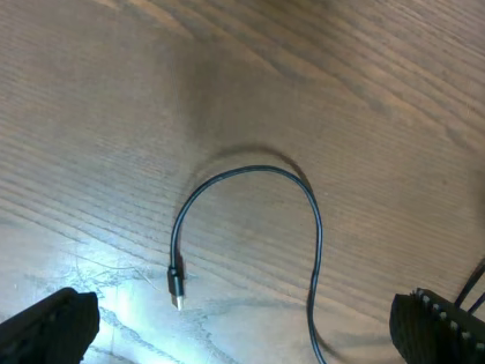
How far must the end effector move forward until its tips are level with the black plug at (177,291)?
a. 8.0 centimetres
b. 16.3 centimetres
b. 16.3 centimetres
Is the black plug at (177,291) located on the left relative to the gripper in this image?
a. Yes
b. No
a. Yes
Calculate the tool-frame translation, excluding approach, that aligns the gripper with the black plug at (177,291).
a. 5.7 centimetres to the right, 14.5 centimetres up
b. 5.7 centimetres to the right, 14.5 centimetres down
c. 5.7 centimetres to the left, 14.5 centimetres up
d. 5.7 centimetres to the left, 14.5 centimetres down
d. 5.7 centimetres to the left, 14.5 centimetres down
